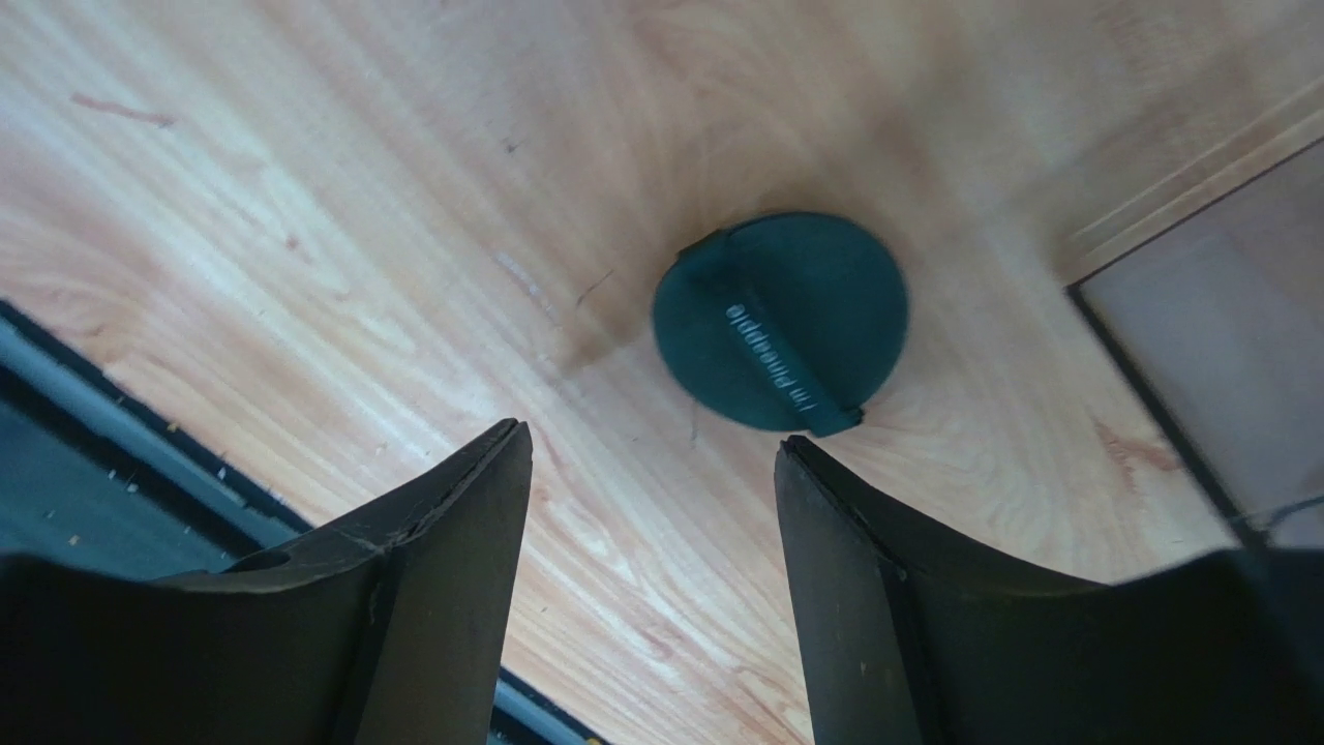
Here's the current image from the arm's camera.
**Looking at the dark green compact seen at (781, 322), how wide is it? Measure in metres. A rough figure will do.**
About 0.05 m, judging by the image.

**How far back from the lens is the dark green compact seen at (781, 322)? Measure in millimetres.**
133 mm from the camera.

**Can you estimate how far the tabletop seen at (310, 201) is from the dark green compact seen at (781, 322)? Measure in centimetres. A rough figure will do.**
Estimated: 10 cm.

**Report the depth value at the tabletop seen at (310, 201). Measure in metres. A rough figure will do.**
Maybe 0.14 m.

